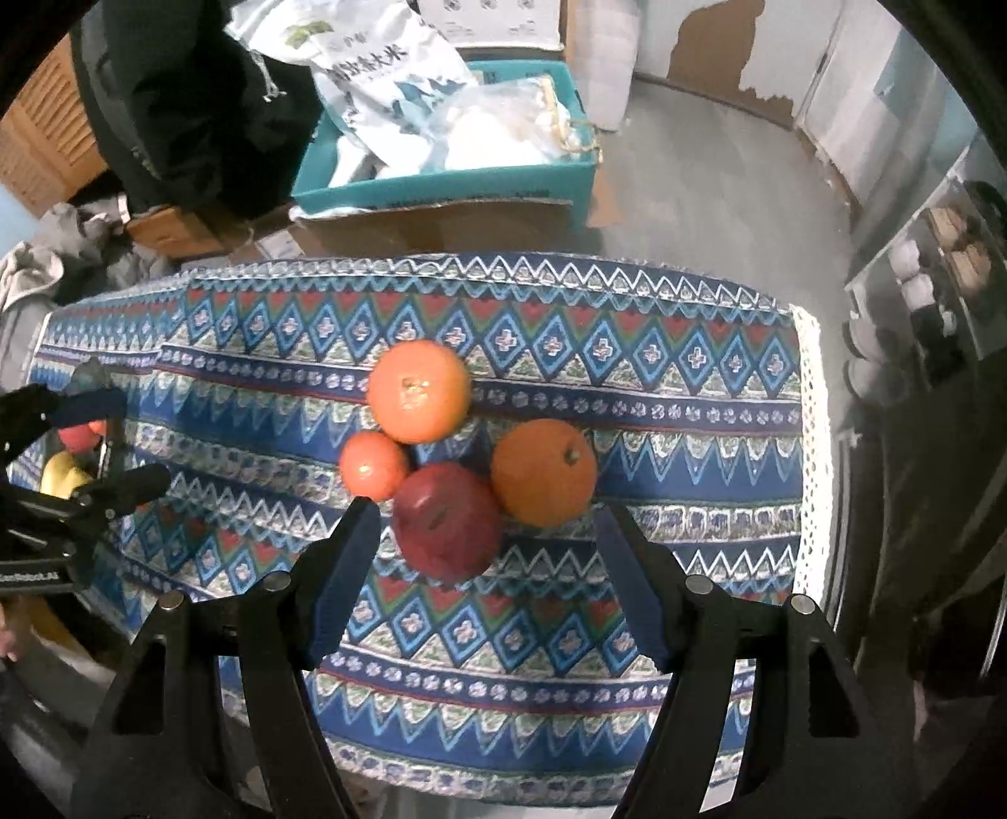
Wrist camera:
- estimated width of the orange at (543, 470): 60 mm.
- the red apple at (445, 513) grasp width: 61 mm.
